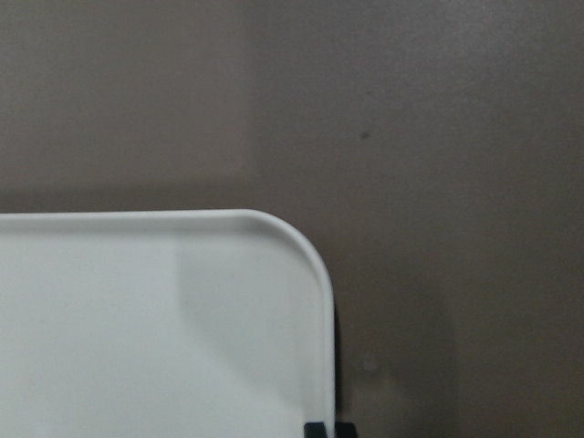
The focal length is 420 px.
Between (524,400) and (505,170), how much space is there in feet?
0.284

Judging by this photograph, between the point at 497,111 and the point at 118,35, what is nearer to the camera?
the point at 497,111

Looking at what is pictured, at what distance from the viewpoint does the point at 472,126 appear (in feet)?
0.524

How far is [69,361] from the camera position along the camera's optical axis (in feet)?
0.648

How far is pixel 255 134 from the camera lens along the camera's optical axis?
0.186m

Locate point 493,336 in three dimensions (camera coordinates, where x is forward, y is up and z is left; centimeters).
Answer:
(16.0, -4.5, -7.6)

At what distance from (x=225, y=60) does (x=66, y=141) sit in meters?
0.096

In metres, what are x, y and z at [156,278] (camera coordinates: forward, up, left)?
(0.193, -0.028, 0.062)

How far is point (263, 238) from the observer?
0.185 meters

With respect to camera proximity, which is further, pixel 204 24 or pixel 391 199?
pixel 204 24

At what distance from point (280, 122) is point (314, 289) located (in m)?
0.073

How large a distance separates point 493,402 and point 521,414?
10 mm

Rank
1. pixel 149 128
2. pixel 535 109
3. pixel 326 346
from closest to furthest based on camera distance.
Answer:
pixel 535 109 → pixel 326 346 → pixel 149 128

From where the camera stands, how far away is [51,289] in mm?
203

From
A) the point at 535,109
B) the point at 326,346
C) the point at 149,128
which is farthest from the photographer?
the point at 149,128

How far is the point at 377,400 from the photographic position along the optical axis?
0.571ft

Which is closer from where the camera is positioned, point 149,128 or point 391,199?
point 391,199

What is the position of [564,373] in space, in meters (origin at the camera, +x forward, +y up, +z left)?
(0.154, -0.057, -0.099)

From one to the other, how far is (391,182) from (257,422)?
0.115 metres

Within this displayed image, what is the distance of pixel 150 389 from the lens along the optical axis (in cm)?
18.8

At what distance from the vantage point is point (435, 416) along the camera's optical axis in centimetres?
16.8

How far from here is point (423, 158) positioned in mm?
165

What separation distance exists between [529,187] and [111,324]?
185 millimetres
